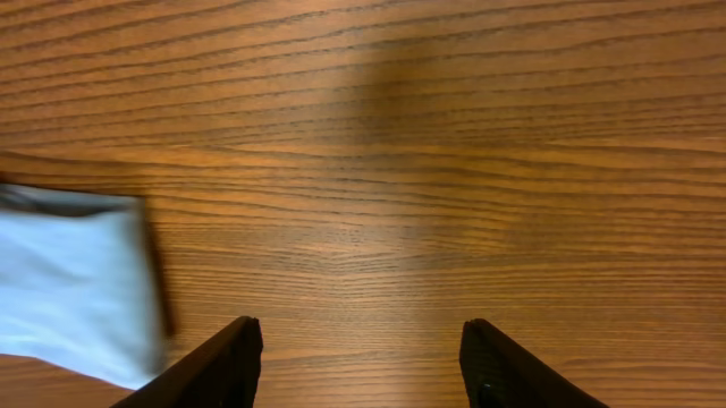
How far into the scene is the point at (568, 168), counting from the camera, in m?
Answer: 0.202 m, roughly.
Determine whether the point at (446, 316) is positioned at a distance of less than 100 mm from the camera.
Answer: no
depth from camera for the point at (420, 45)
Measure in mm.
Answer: About 180 mm.
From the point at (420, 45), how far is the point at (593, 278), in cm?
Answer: Around 18.3 cm, point to point.
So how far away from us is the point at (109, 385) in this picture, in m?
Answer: Estimated at 0.322 m.
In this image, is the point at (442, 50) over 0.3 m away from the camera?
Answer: no
